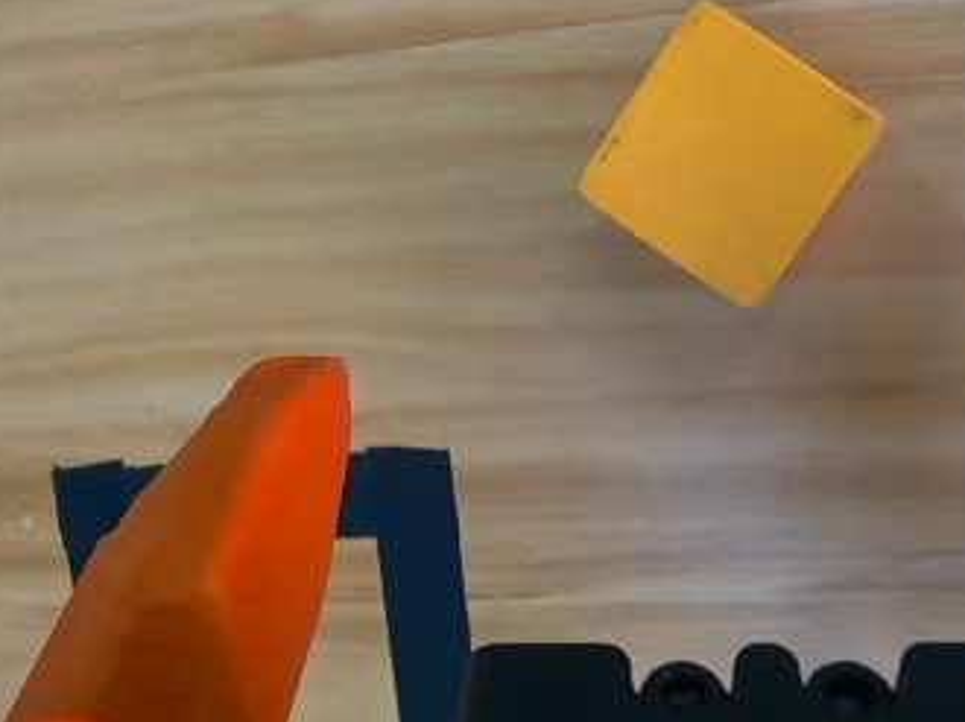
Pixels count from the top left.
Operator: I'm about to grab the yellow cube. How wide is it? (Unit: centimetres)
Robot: roughly 3.9 cm
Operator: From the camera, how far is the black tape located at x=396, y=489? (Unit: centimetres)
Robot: roughly 25.9 cm
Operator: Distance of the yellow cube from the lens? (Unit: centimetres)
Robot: roughly 19.8 cm
